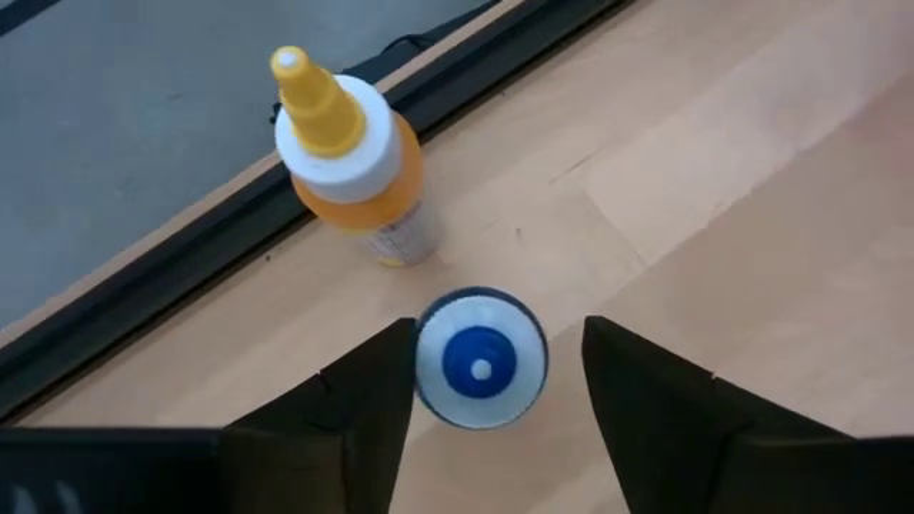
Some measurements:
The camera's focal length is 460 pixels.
- the orange bottle at (352, 154) alignment move from the gripper axis: Left 1.3 in, up 1.7 in
- sensor-to-orange bottle at (352, 154) distance: 3.9 in
- measured fingertip distance to the blue-capped bottle at (480, 359): 0.8 in
